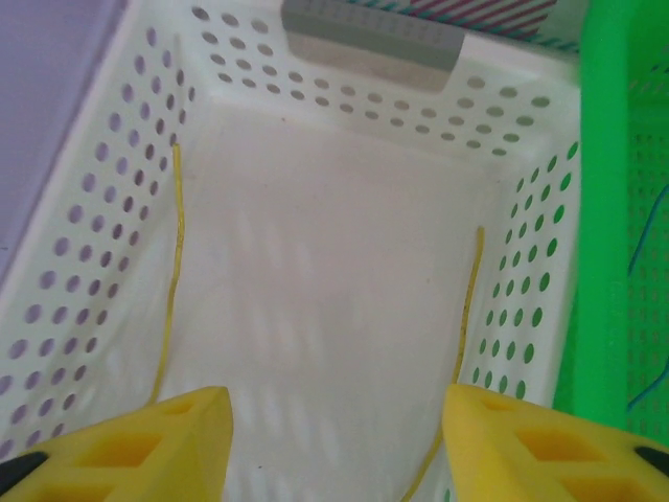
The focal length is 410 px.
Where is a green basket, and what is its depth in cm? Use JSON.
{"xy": [617, 350], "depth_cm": 13.4}
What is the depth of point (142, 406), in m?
0.223
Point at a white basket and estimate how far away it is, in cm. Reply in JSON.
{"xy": [347, 169], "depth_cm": 24.6}
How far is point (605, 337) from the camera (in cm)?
13.5
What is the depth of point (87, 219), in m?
0.185
